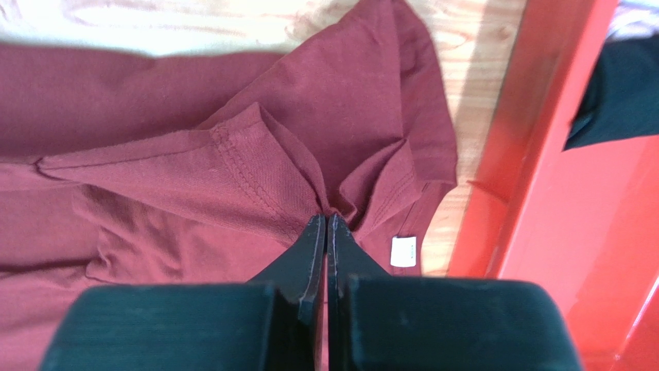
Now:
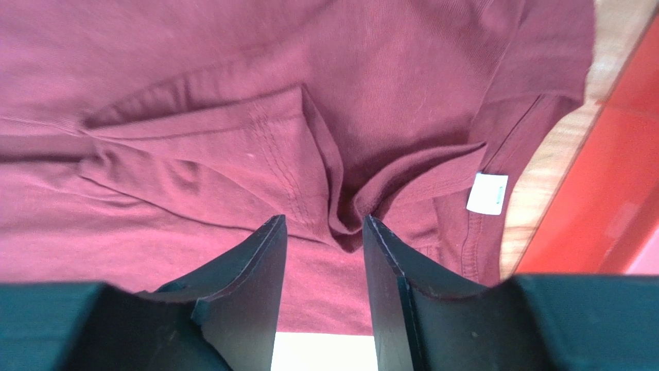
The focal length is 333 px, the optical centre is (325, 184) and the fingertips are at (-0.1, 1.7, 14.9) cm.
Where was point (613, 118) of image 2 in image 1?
[479, 192]
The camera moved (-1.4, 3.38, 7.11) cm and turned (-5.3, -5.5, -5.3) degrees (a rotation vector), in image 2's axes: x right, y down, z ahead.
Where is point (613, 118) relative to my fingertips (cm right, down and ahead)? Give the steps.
Match in image 1: (479, 192)
Lens distortion: small
Without the rotation = (479, 192) rotated by (5.3, 5.5, 5.3) degrees = (520, 177)
Disparity in x = 520 - 613 = -93 px
Pixels from centre = 520 - 325 = 195 px
Depth = (focal length * move right - pixels from centre * move ahead) / disparity = (333 * (-1.4) - 195 * 7.11) / (-93) = (-466.2 - 1386.45) / (-93) = -1852.65 / (-93) = 19.9 cm
Right of the camera ≈ 17.5 cm
Down from the camera ≈ -4.0 cm
Offset = (right, down, depth) - fingertips = (17.5, -4.0, 19.9) - (-0.1, 1.7, 14.9) = (17.6, -5.7, 5.0) cm
If I closed now, would that point be between the fingertips? no
